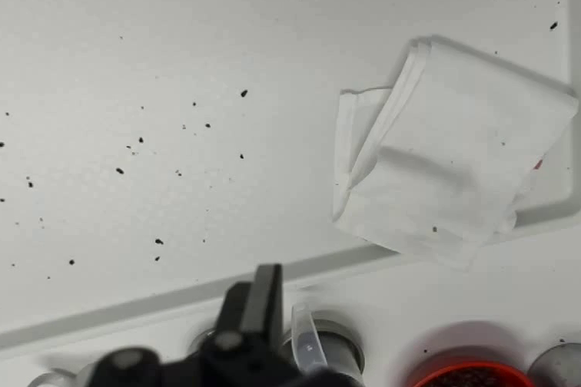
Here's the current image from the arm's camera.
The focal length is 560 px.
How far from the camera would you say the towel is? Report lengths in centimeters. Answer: Approx. 50.2 cm
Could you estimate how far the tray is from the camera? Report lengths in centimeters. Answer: Approx. 55.8 cm
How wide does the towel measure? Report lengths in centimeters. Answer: Approx. 19.0 cm
